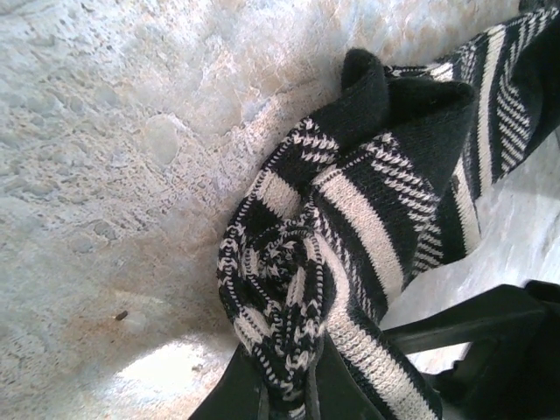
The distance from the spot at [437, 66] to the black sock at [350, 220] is 7 cm.
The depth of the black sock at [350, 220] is 10 cm.
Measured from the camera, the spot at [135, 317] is 8 cm away.
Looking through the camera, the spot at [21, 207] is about 6 cm away.
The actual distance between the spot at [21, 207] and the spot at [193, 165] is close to 3 cm.
